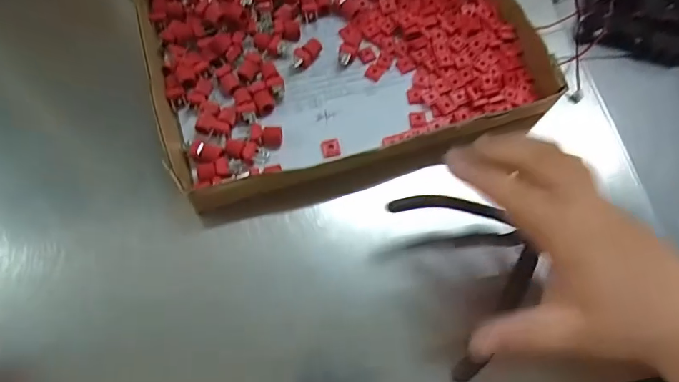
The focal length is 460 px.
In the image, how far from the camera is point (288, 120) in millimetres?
372

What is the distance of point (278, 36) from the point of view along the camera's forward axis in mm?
395

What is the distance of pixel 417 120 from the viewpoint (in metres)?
0.374

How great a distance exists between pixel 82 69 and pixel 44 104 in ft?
0.291

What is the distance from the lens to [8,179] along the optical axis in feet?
1.531

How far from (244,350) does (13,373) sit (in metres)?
0.238

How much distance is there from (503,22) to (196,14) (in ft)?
0.880

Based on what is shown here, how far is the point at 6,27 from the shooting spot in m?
0.573

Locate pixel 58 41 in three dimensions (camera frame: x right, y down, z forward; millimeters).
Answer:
(-380, -202, 617)

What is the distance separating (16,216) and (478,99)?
1.464 ft

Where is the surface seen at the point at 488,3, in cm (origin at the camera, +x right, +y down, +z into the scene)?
(13.7, -17.2, 41.9)

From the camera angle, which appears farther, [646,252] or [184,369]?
[184,369]

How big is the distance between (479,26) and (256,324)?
0.416 metres

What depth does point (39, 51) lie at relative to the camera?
1.974 feet

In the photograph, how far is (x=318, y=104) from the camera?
0.382 metres

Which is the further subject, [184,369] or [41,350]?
[184,369]

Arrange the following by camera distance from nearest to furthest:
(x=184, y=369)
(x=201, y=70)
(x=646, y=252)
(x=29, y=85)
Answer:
(x=646, y=252) < (x=201, y=70) < (x=184, y=369) < (x=29, y=85)

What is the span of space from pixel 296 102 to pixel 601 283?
0.255 m

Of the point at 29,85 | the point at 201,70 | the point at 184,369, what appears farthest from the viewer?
the point at 29,85

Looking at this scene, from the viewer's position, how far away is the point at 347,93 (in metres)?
0.389

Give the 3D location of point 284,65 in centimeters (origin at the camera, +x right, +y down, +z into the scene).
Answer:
(-4.7, -10.7, 39.1)

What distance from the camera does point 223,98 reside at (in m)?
0.377

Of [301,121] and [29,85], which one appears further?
[29,85]
